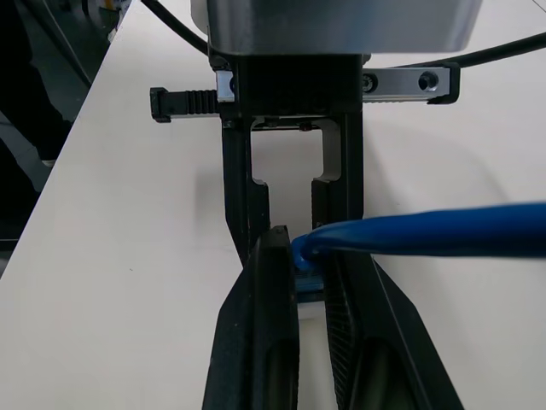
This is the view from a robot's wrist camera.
The depth of point (x=234, y=337) is 62 mm.
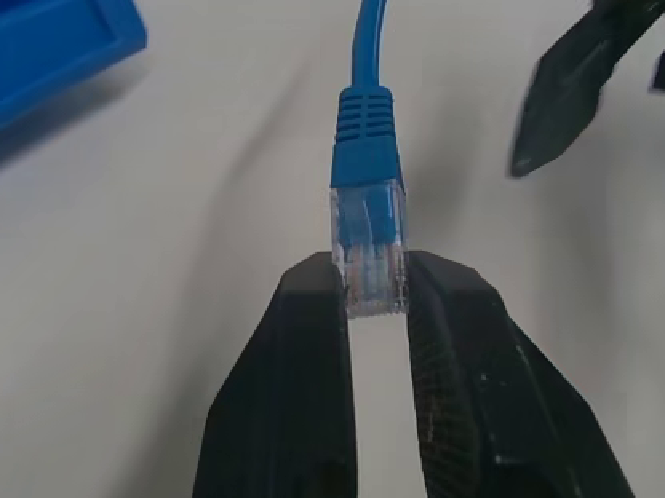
The depth of point (x=143, y=312) is 182 mm.
